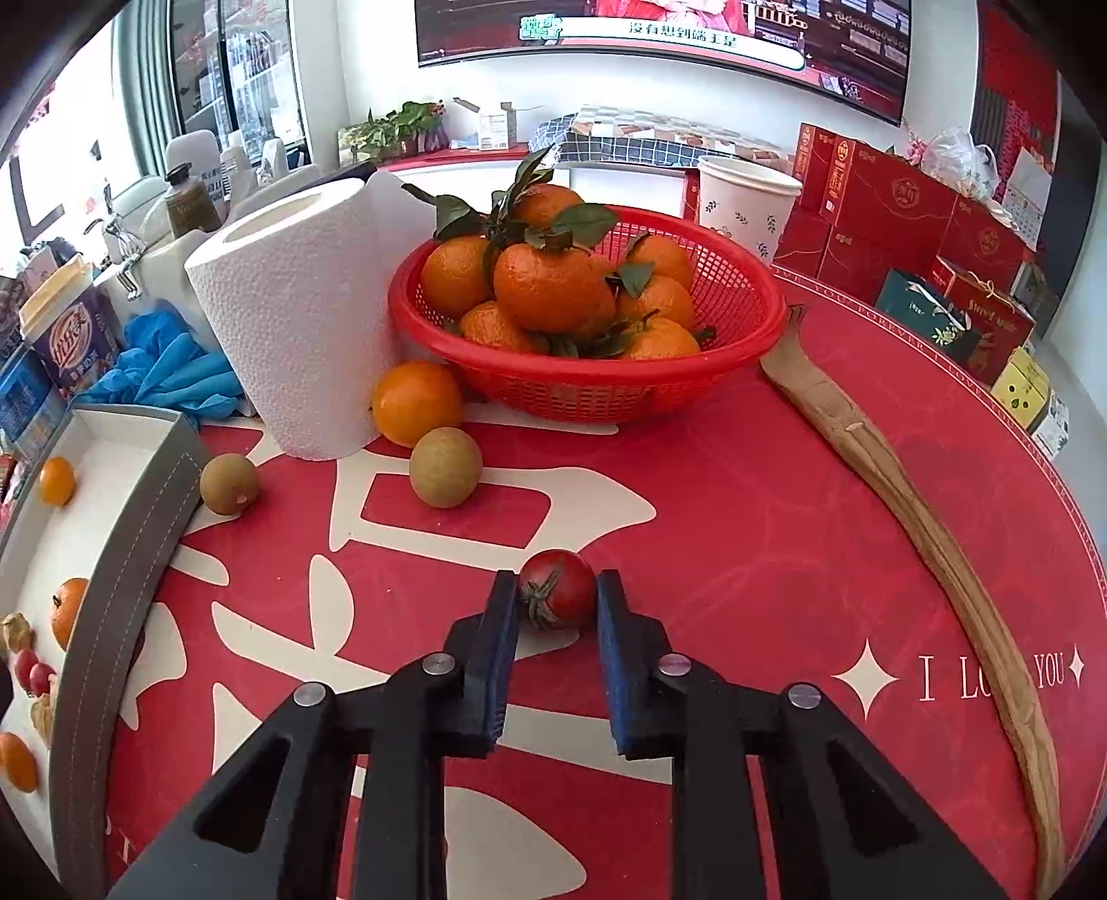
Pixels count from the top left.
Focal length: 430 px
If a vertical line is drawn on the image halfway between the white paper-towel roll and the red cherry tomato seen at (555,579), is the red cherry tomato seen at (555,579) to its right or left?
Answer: Right.
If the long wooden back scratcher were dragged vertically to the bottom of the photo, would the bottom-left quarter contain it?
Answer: No.
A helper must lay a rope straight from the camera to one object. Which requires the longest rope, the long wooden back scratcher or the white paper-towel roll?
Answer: The long wooden back scratcher.
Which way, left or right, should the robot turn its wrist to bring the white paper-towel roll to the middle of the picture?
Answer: Left.
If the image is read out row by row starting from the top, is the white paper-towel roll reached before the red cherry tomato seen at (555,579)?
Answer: Yes.
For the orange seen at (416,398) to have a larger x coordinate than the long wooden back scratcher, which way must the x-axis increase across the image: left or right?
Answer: Left.
